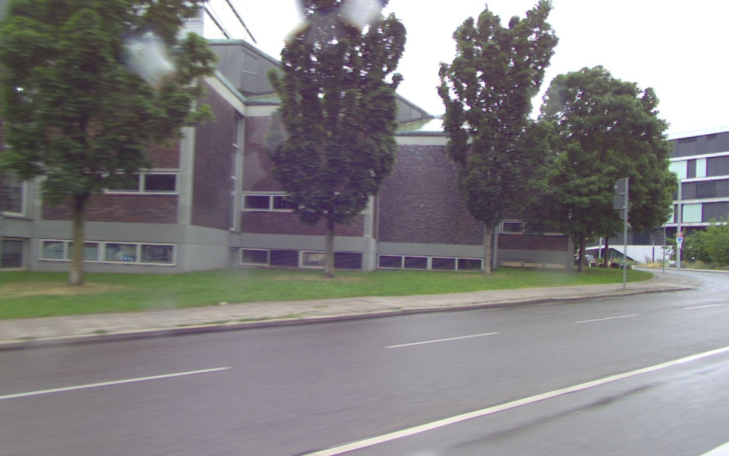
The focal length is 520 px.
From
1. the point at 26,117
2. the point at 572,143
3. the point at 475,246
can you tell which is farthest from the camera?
the point at 475,246

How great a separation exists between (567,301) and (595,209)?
649 inches

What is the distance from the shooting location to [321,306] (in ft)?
42.6

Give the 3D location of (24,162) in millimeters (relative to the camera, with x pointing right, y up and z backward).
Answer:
(-9294, 1724, -13370)

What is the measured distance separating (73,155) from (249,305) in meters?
6.41

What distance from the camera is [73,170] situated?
44.7ft

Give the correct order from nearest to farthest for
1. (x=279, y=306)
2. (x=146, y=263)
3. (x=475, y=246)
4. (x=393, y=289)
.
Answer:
(x=279, y=306) < (x=393, y=289) < (x=146, y=263) < (x=475, y=246)

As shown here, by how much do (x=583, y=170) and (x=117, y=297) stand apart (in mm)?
27706

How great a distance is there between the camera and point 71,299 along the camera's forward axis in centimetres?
1175

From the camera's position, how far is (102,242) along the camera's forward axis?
20886 mm

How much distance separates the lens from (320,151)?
23222 millimetres

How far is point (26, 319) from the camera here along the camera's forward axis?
9615 millimetres

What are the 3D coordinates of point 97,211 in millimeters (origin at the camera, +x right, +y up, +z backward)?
(-11286, 687, -20898)

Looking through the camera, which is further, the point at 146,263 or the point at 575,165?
the point at 575,165

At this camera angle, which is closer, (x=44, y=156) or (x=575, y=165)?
(x=44, y=156)

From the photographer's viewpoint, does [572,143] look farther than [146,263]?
Yes

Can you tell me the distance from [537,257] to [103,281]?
3260 centimetres

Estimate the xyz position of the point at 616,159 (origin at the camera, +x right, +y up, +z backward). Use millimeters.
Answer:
(14154, 3670, -30981)

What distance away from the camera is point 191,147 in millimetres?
21261

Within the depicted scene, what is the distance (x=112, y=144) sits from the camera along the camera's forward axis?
45.7ft

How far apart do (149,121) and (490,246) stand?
25.4 metres

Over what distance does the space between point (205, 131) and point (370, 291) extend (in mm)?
11327

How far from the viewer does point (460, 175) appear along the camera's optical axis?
2851 cm
